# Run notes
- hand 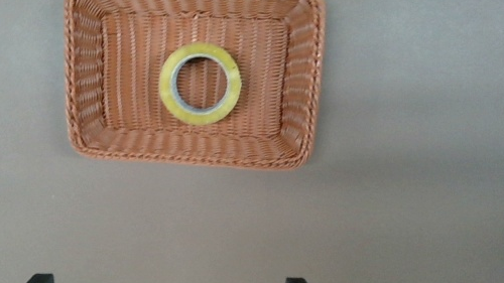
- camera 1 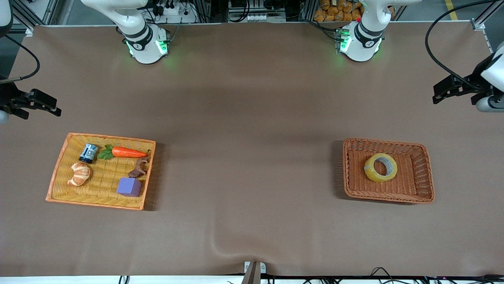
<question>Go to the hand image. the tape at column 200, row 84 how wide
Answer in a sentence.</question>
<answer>The estimated width of the tape at column 200, row 84 is 11.2 cm.</answer>
